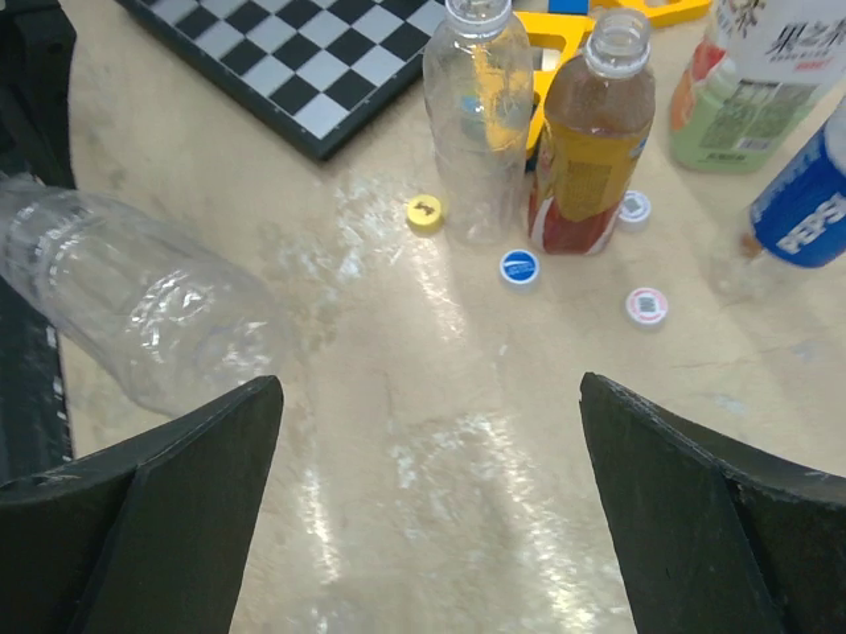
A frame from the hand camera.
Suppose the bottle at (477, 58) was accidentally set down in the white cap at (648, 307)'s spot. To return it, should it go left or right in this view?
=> left
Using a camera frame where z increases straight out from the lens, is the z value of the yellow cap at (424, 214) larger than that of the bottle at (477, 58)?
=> yes
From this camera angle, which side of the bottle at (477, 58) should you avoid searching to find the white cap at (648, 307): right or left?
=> left
